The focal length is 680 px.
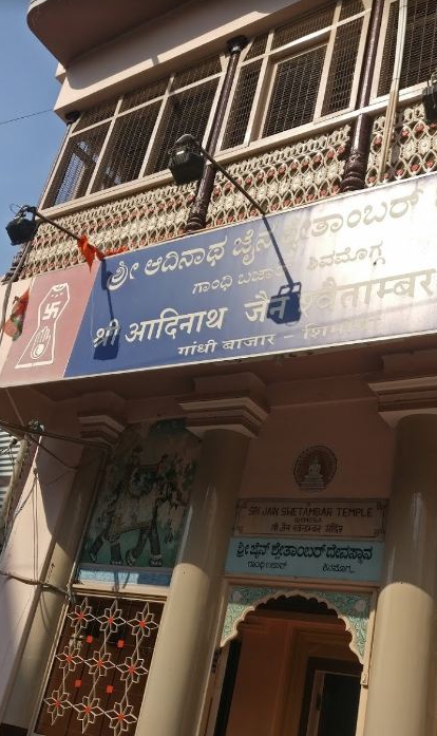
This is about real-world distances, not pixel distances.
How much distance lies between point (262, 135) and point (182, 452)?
3426 mm

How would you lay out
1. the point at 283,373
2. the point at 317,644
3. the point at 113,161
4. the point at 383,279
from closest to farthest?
the point at 383,279, the point at 283,373, the point at 317,644, the point at 113,161

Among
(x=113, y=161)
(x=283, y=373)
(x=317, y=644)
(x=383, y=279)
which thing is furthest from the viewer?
(x=113, y=161)

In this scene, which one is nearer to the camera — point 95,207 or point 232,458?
point 232,458

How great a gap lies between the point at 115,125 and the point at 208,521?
538cm

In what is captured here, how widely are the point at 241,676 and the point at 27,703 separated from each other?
8.02 feet

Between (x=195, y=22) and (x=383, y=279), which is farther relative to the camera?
(x=195, y=22)

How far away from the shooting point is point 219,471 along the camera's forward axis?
6.15 meters

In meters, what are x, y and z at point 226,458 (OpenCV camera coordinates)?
(0.07, 0.83, 6.19)

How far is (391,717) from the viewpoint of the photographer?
4.40 m

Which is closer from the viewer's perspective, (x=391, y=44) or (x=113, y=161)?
(x=391, y=44)

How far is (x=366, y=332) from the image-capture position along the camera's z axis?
4.85 meters

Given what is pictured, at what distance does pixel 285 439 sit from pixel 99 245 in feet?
10.1

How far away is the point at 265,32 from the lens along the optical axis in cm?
789

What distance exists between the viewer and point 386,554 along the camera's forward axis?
505cm

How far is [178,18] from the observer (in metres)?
8.66

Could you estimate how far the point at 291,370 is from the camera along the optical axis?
6123mm

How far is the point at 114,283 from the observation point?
266 inches

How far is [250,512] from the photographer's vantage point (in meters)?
6.08

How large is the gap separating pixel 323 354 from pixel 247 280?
90cm

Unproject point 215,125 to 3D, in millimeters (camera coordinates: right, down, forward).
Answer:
(-31, -2634, 7499)

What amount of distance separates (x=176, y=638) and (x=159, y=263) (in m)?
3.38

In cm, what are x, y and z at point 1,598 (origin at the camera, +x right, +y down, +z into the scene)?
(-227, 241, 696)
